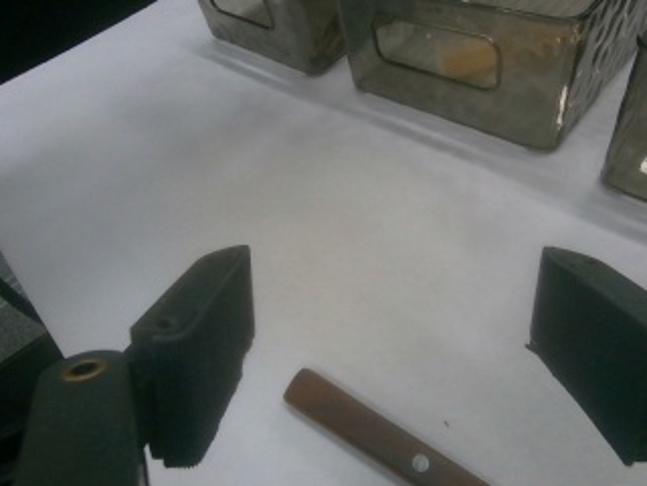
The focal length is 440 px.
(1) From the brown-handled utensil at <377, 430>, how far is pixel <253, 434>? Round it. Tell me briefly.
Solution: Roughly 5 centimetres in a straight line.
(2) Distance of pixel <617, 71> from the lens? Round it. Tell me briefly.
Solution: Around 26 centimetres.
(3) Can you tell if the brown-handled utensil at <377, 430> is closer to the camera than pixel <391, 278>? (yes/no)
Solution: yes
(4) Pixel <253, 434> or pixel <494, 213>: which one is farther away from the camera? Tell me briefly.
Solution: Probably pixel <494, 213>.
(5) Pixel <154, 84> is how far from the camera? Round it. Answer in a sentence.
Solution: The camera is 39 centimetres from pixel <154, 84>.
